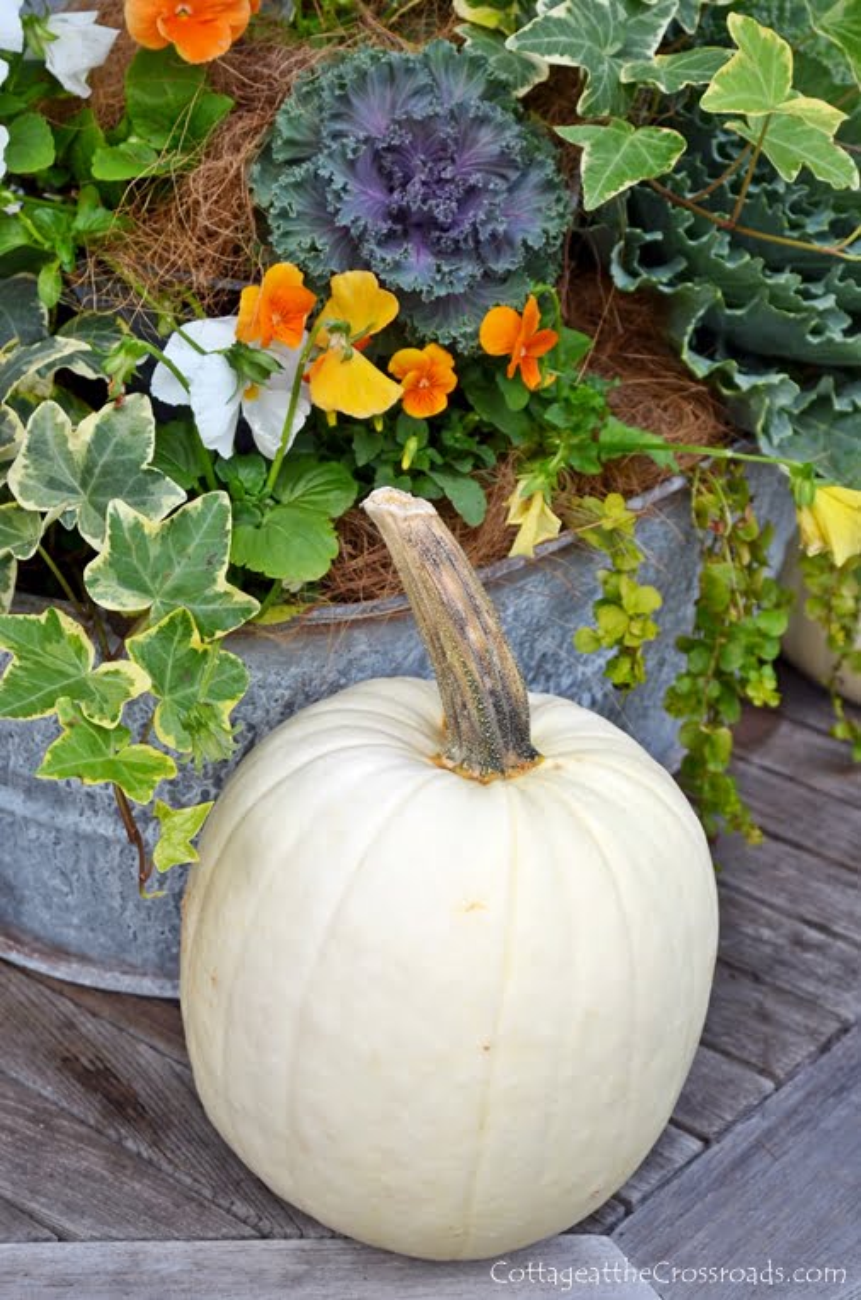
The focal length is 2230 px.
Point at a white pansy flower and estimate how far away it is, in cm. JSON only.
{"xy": [228, 388], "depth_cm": 81.9}
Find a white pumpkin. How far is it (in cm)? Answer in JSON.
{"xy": [448, 945], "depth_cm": 73.8}
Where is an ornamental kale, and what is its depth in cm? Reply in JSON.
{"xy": [414, 184], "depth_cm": 83.1}
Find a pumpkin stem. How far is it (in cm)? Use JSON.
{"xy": [460, 642], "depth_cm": 77.9}
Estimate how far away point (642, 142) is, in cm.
84.5
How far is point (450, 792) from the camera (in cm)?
76.6
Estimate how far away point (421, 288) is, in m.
0.831
